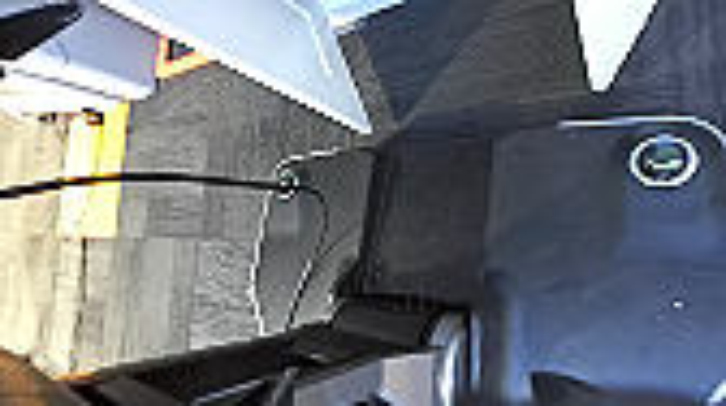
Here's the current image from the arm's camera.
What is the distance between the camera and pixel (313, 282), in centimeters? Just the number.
62.7
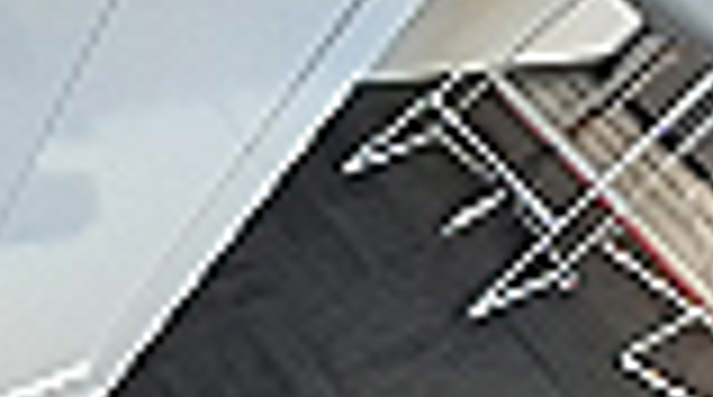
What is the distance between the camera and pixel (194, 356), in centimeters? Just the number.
143.9
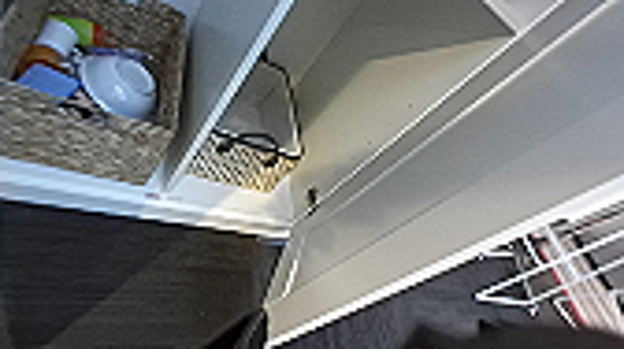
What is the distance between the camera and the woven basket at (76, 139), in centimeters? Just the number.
63.7
